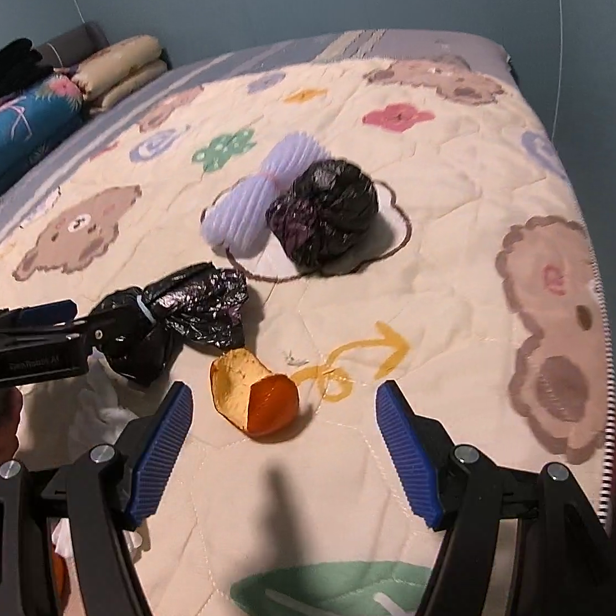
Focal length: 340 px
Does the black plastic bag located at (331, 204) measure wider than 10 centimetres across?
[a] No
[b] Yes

a

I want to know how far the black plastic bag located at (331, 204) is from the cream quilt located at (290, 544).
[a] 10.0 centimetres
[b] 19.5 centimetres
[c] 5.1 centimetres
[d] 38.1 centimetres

b

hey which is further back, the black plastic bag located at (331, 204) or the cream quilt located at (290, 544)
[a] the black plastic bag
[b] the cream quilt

a

